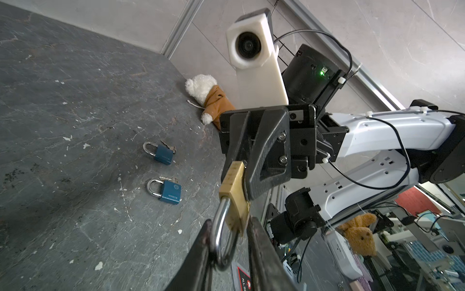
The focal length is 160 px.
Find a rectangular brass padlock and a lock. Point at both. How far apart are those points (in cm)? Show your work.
Rectangular brass padlock: pixel (231, 190), depth ≈ 9.0 cm
Lock: pixel (170, 196), depth ≈ 29.4 cm
Difference across the image ≈ 13.3 cm
Depth difference = 29.4 - 9.0 = 20.4 cm
Distance = √(difference across the image² + depth difference²) = √(13.3² + 20.4²) = 24.4 cm
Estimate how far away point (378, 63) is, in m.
0.541
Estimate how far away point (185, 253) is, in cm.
26.3
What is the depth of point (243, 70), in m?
0.151
